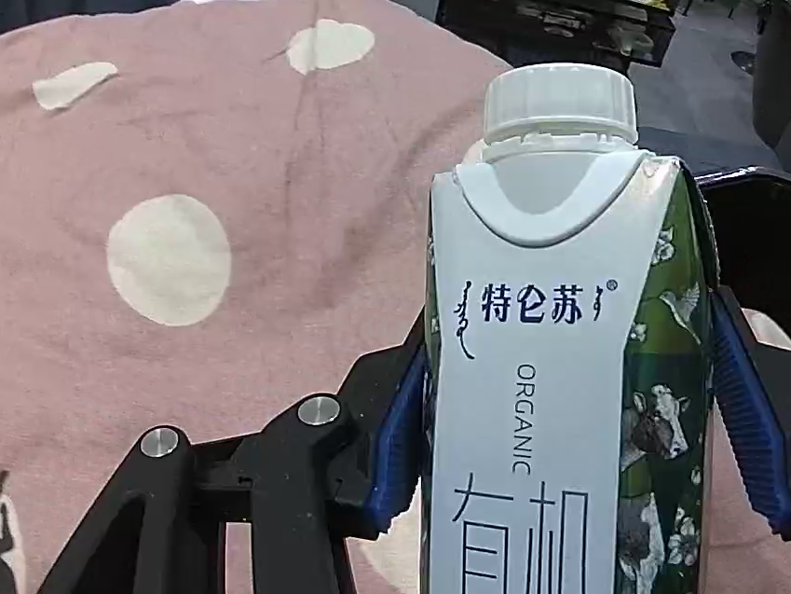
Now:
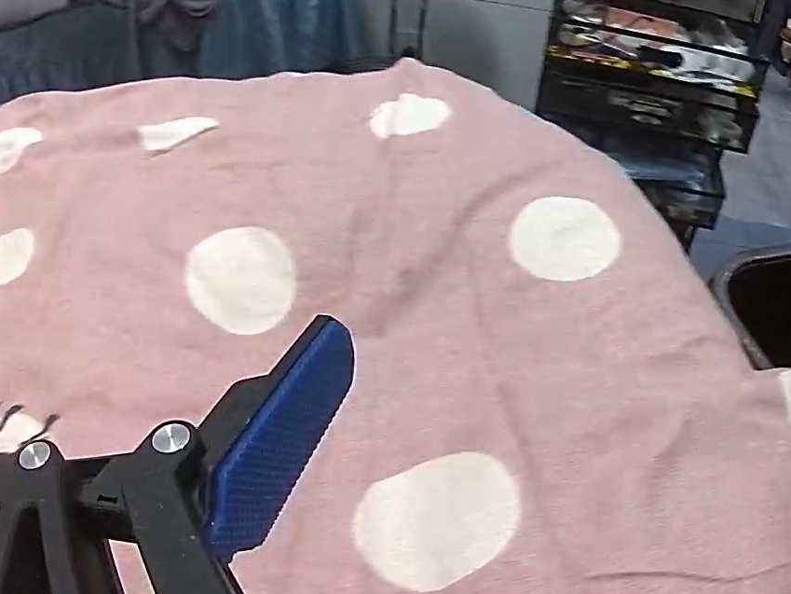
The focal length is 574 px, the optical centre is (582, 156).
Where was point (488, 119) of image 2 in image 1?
[416, 45]
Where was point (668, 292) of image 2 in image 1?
hidden
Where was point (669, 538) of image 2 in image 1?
hidden
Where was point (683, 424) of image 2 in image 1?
hidden
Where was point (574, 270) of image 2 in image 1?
hidden
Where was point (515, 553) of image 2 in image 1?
hidden
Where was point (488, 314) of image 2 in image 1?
hidden
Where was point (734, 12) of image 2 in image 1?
out of view
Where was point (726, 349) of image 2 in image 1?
hidden
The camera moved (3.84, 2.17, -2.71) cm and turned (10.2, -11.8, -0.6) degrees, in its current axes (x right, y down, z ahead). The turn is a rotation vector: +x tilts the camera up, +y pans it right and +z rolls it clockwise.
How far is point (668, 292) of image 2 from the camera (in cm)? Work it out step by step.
Same point in image 1: hidden, so can't triangulate
Estimated depth ≈ 30.6 cm
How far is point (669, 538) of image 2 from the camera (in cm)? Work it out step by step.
Same point in image 1: hidden, so can't triangulate
Estimated depth ≈ 16.8 cm
